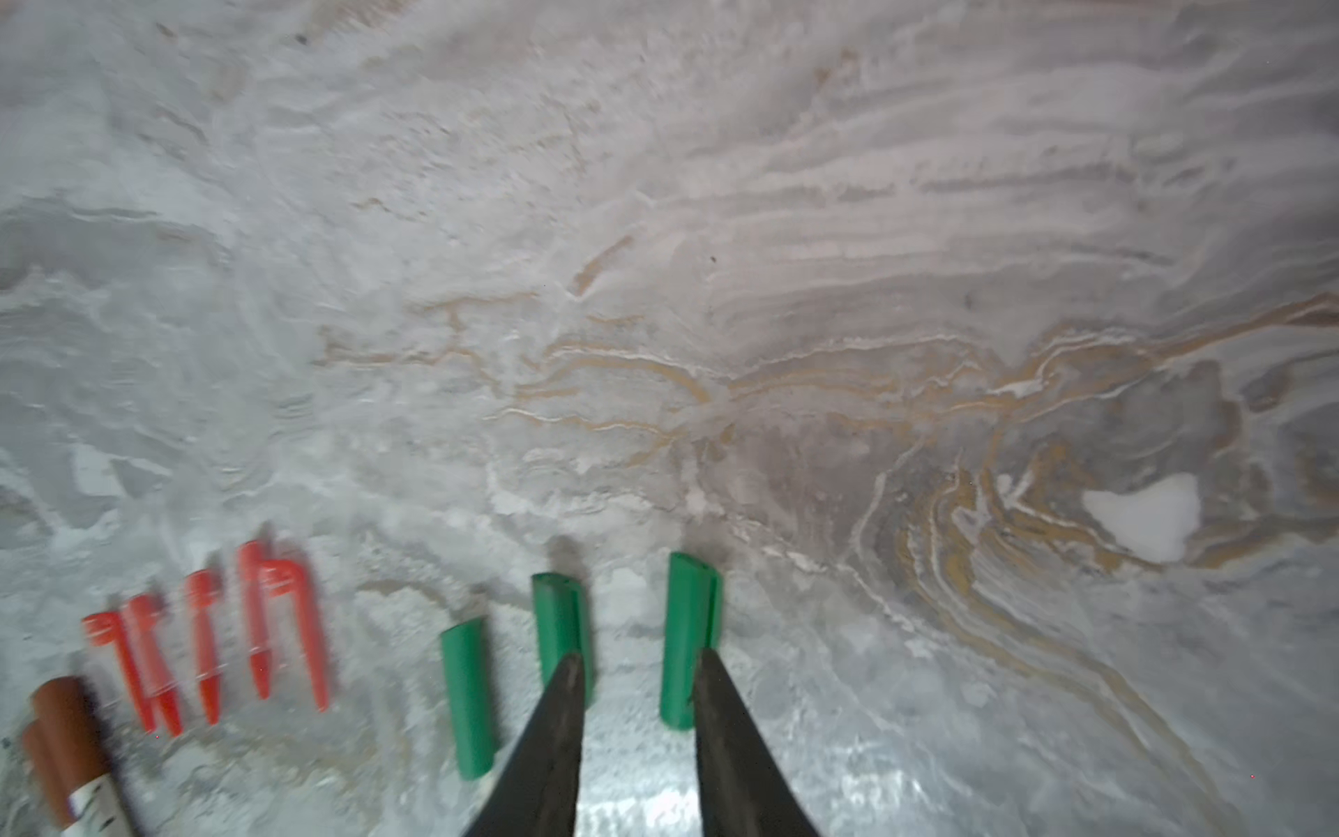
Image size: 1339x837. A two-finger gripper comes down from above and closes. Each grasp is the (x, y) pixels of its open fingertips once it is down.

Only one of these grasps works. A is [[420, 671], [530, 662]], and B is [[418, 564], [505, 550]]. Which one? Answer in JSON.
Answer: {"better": "A", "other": "misses"}

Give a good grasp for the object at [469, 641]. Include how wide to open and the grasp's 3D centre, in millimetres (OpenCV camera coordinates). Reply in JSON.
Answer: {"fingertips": [[432, 689], [522, 686]], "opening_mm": 33, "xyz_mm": [-50, 81, 146]}

